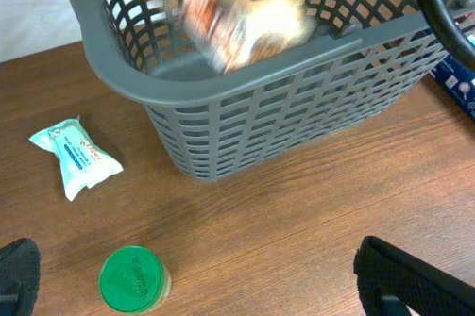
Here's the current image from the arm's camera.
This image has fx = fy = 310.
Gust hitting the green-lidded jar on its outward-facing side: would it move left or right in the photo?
Right
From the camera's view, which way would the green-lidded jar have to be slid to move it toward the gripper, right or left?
Right
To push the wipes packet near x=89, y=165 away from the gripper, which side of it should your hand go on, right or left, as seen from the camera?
Right
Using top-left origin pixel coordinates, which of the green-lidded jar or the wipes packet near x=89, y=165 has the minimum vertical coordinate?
The wipes packet
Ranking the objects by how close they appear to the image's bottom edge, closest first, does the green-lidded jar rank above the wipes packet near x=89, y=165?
Yes
